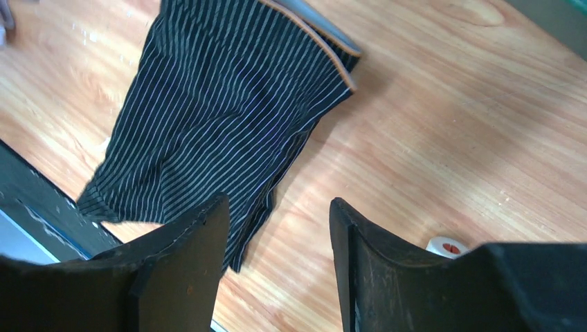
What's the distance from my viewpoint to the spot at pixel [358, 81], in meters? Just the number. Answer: 0.195
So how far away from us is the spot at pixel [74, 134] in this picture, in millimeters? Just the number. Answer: 332
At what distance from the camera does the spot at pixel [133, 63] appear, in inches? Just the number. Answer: 10.5
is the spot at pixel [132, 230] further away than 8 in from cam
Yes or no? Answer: Yes.
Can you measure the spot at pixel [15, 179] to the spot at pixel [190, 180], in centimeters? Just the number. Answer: 33.6
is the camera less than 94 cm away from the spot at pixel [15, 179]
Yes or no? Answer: Yes.
